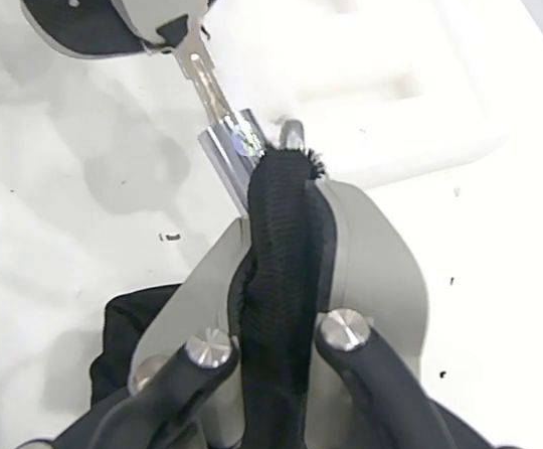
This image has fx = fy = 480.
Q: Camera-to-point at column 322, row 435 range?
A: about 3.5 in
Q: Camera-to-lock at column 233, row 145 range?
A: about 5.2 in
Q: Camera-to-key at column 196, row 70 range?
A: about 5.6 in
